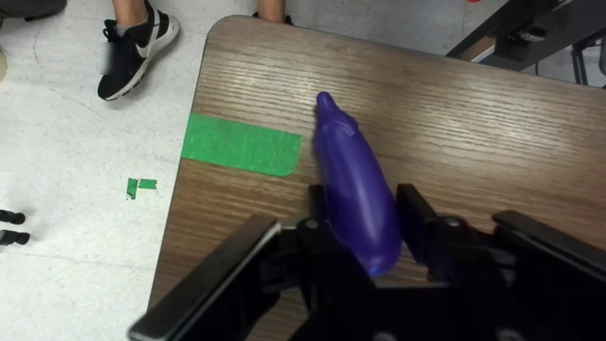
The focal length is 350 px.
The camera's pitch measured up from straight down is 2 deg.
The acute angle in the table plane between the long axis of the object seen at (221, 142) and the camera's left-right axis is 11 deg.
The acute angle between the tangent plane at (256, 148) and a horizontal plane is 1 deg.
